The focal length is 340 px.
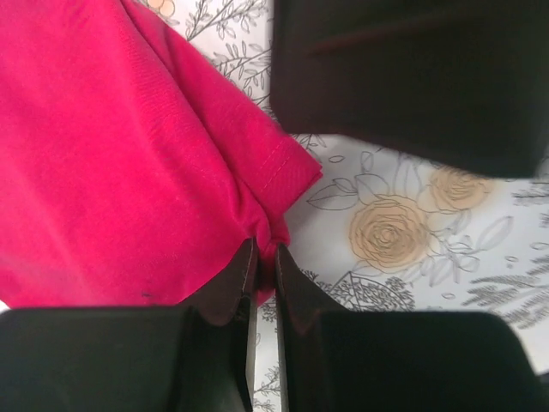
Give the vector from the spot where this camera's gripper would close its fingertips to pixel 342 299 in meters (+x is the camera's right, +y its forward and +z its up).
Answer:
(0.044, 0.040, -0.033)

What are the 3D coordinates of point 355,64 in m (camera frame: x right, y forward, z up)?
(0.018, 0.069, 0.030)

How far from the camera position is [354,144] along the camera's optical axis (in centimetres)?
16.3

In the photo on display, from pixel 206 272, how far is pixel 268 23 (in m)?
0.118

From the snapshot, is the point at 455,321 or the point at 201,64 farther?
the point at 201,64

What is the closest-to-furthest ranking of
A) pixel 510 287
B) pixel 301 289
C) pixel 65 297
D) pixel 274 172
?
pixel 301 289 < pixel 274 172 < pixel 510 287 < pixel 65 297

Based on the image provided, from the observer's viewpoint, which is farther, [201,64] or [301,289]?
[201,64]

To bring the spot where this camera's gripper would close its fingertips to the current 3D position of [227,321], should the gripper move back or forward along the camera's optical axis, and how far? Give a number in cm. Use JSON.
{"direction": "back", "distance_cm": 8.6}

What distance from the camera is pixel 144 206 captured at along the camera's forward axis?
5.97 inches

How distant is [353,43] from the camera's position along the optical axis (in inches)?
2.58

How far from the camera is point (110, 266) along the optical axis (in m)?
0.162

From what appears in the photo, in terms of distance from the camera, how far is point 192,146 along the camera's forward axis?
5.65 inches

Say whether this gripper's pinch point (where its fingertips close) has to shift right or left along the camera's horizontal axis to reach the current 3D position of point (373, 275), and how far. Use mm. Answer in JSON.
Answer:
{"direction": "right", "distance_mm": 58}

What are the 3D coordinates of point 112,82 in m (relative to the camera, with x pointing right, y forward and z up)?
(-0.068, 0.147, 0.056)

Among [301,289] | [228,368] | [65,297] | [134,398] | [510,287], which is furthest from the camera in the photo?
[65,297]

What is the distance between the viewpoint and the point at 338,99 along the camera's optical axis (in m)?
0.079

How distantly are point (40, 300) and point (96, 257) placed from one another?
6.9cm

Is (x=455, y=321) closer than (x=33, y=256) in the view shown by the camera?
Yes

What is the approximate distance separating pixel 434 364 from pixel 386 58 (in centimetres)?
5.3

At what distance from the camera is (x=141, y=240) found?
155 millimetres

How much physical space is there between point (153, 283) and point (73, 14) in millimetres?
128

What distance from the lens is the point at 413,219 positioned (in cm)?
16.7

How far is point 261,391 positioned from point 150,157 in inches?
6.73

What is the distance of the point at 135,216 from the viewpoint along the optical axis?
15.4cm

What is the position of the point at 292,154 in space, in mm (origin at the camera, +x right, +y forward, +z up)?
(11, 144, 23)

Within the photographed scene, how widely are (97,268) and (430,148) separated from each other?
6.24 inches

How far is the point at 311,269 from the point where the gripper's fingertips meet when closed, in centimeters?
4.9
